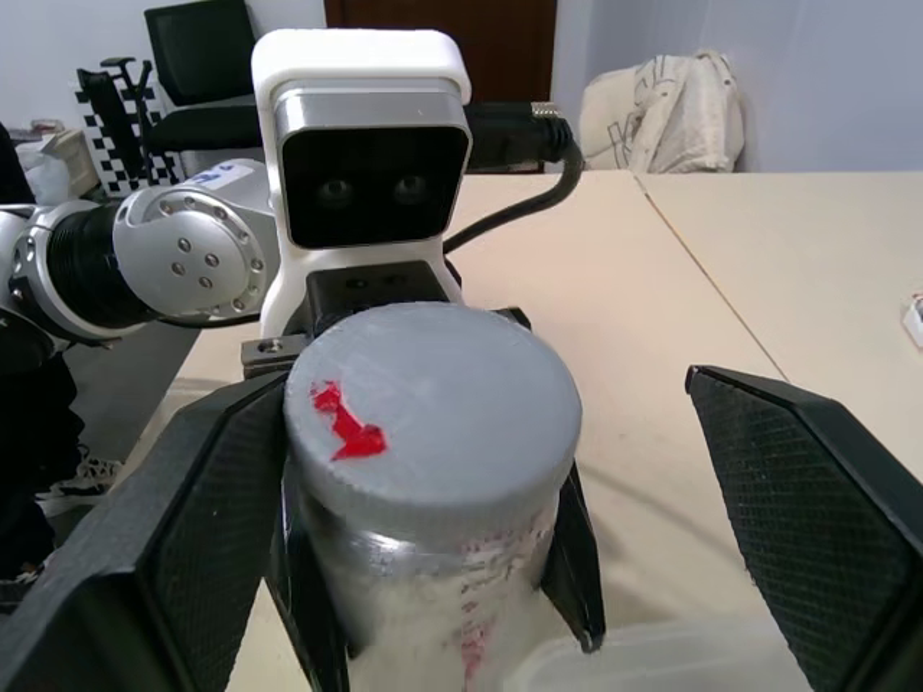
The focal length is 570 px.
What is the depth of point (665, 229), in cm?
55.0
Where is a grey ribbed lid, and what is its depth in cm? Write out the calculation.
Location: (472, 402)
Edge pixels: (287, 420), (580, 420)
Size in the image = 580 - 287 = 293 px
Physical size ~ 4.5 cm
Depth = focal length * physical size / size in the image = 570 * 4.5 / 293 = 8.8 cm
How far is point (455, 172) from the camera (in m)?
0.134
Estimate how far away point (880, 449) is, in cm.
6.7
